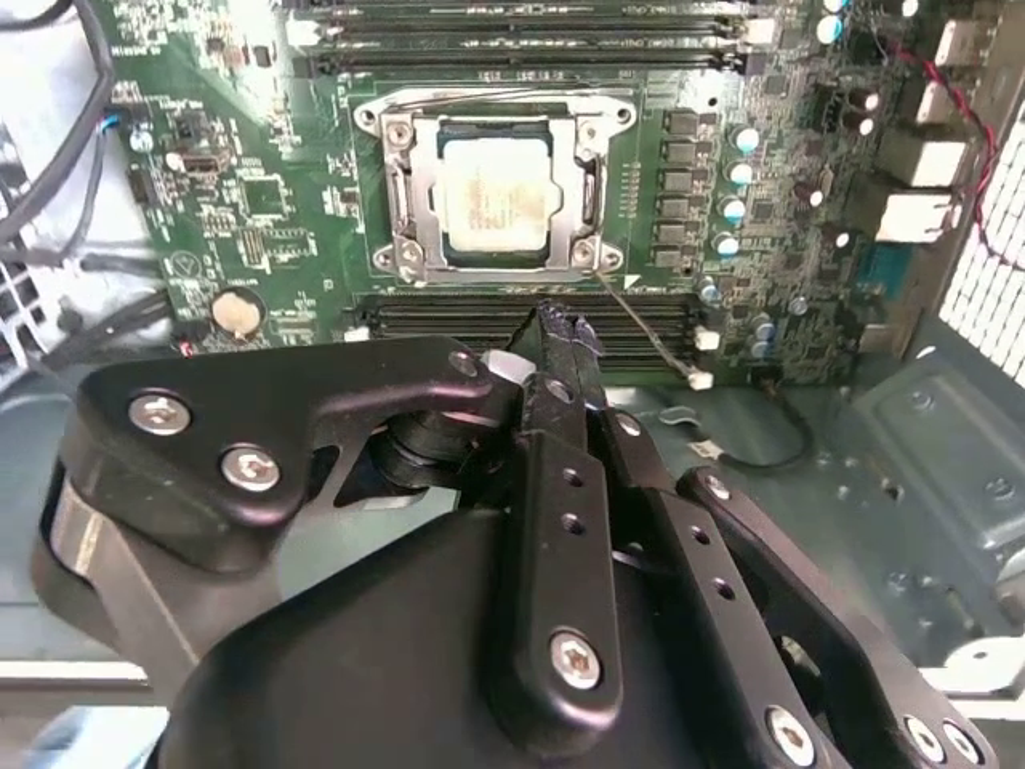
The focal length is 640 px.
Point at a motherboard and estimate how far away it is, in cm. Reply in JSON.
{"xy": [372, 169], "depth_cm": 24.4}
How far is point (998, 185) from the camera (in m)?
0.203
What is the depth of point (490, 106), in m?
0.228
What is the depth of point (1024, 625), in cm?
16.2
